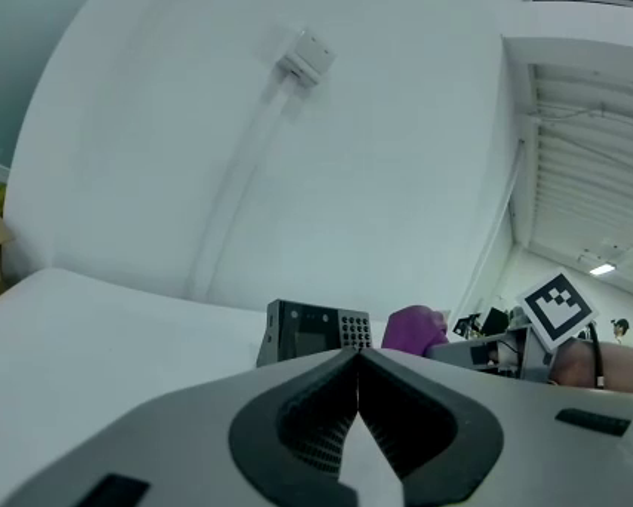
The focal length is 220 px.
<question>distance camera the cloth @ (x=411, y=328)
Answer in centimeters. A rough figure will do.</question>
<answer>26 centimeters</answer>
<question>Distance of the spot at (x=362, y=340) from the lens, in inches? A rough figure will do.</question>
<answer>12 inches</answer>
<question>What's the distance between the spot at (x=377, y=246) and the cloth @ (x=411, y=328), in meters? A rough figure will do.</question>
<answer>0.46 meters</answer>
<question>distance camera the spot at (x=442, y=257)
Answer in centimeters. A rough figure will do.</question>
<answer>109 centimeters</answer>
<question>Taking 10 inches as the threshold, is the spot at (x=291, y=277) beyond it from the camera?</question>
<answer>yes</answer>
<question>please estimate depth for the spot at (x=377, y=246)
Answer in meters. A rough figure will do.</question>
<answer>0.70 meters</answer>
